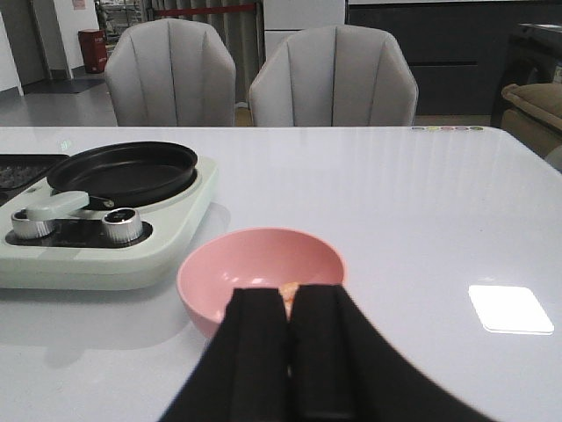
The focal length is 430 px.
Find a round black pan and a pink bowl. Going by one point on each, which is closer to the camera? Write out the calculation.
Round black pan: at (132, 175), depth: about 53.4 cm
Pink bowl: at (262, 257), depth: about 39.2 cm
Comparison: 39.2 < 53.4
Answer: pink bowl
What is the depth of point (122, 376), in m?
0.325
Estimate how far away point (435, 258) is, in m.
0.455
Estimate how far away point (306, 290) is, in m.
0.110
